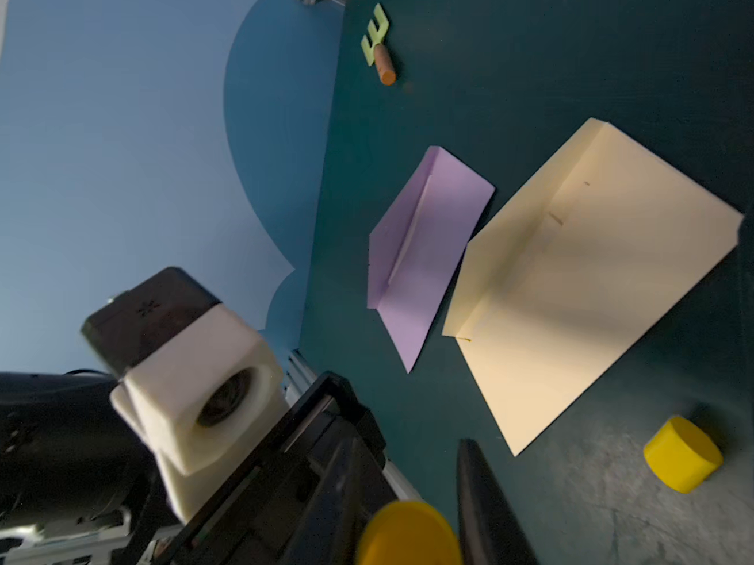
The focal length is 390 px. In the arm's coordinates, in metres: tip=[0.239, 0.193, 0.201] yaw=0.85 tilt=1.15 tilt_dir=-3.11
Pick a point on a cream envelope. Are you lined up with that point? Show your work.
Cream envelope: pixel (609, 233)
Going straight down, the gripper lands at: (731, 415)
Error right in the picture ≈ -0.046 m
Error up in the picture ≈ 0.102 m
Picture right, in the arm's axes = (cos(yaw), sin(yaw)) = (cos(0.85), sin(0.85)) = (0.660, 0.751)
Picture up, in the arm's axes = (-sin(yaw), cos(yaw)) = (-0.751, 0.660)
Move = error right × picture right + error up × picture up = -0.046 × (0.660, 0.751) + 0.102 × (-0.751, 0.660) = (-0.107, 0.033) m
New position = tip + move = (0.239, 0.193) + (-0.107, 0.033) = (0.132, 0.226) m
Length of the move = √((-0.107)² + 0.033²) = 0.112 m
Lined up (within 0.02 m)? 0.112 ≥ 0.02, so no
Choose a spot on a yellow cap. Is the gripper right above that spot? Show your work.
Yellow cap: pixel (682, 453)
Going straight down, the gripper lands at: (731, 415)
Error right in the picture ≈ -0.015 m
Error up in the picture ≈ -0.017 m
Picture right, in the arm's axes = (cos(yaw), sin(yaw)) = (cos(0.85), sin(0.85)) = (0.660, 0.751)
Picture up, in the arm's axes = (-sin(yaw), cos(yaw)) = (-0.751, 0.660)
Move = error right × picture right + error up × picture up = -0.015 × (0.660, 0.751) + (-0.017) × (-0.751, 0.660) = (0.003, -0.022) m
New position = tip + move = (0.239, 0.193) + (0.003, -0.022) = (0.242, 0.171) m
Length of the move = √(0.003² + (-0.022)²) = 0.022 m
Lined up (within 0.02 m)? 0.022 ≥ 0.02, so no
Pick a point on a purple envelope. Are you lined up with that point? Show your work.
Purple envelope: pixel (421, 233)
Going straight down, the gripper lands at: (731, 415)
Error right in the picture ≈ -0.257 m
Error up in the picture ≈ 0.156 m
Picture right, in the arm's axes = (cos(yaw), sin(yaw)) = (cos(0.85), sin(0.85)) = (0.660, 0.751)
Picture up, in the arm's axes = (-sin(yaw), cos(yaw)) = (-0.751, 0.660)
Move = error right × picture right + error up × picture up = -0.257 × (0.660, 0.751) + 0.156 × (-0.751, 0.660) = (-0.287, -0.090) m
New position = tip + move = (0.239, 0.193) + (-0.287, -0.090) = (-0.048, 0.103) m
Length of the move = √((-0.287)² + (-0.090)²) = 0.301 m
Lined up (within 0.02 m)? 0.301 ≥ 0.02, so no
